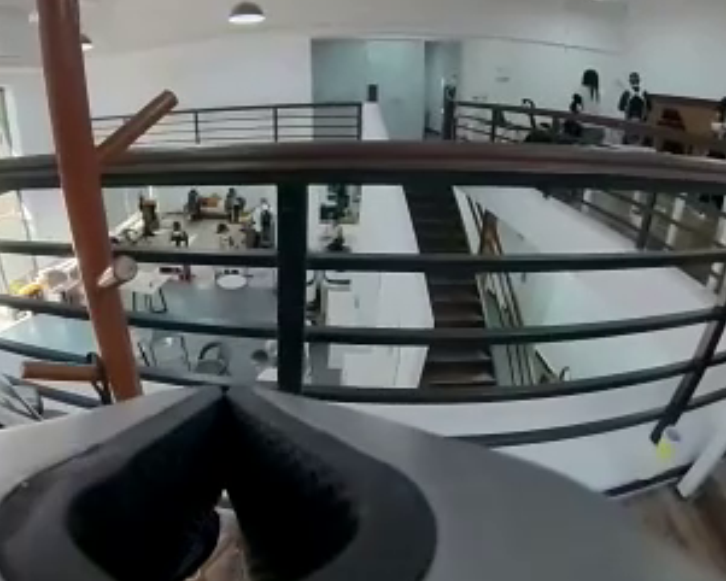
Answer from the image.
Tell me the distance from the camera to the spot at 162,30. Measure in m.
Approx. 4.47 m
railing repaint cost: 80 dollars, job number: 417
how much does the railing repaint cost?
the railing repaint costs 80 dollars.
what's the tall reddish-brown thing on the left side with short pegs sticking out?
it's an upright pole with short pegs branching off it, like a coat stand.
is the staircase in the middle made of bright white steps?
no, the steps on that staircase are dark.
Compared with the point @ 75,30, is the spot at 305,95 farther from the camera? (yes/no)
Yes
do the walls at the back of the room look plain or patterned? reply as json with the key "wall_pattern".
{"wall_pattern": "plain"}
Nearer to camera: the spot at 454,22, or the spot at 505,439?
The spot at 505,439
